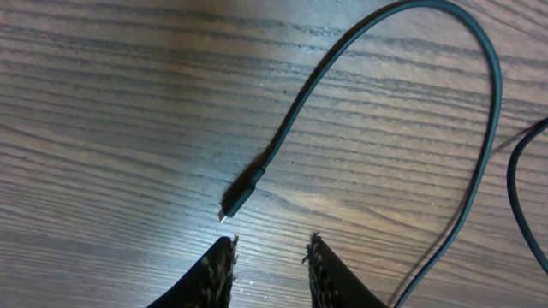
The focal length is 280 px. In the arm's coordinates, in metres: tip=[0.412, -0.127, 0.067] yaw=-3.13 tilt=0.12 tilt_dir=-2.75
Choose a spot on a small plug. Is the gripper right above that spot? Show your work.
Small plug: at (241, 198)
Going straight down, the gripper lands at: (260, 163)
Error right in the image ≈ -0.012 m
Error up in the image ≈ -0.023 m
Image right, in the arm's axes = (cos(yaw), sin(yaw)) = (cos(-3.13), sin(-3.13)) = (-1.000, -0.012)
Image up, in the arm's axes = (-sin(yaw), cos(yaw)) = (0.012, -1.000)
Move = error right × image right + error up × image up = -0.012 × (-1.000, -0.012) + (-0.023) × (0.012, -1.000) = (0.012, 0.023) m
Goal = tip + move = (0.412, -0.127) + (0.012, 0.023) = (0.424, -0.104) m
Length of the move = √(0.012² + 0.023²) = 0.026 m
Lined up (within 0.02 m)? 0.026 ≥ 0.02, so no
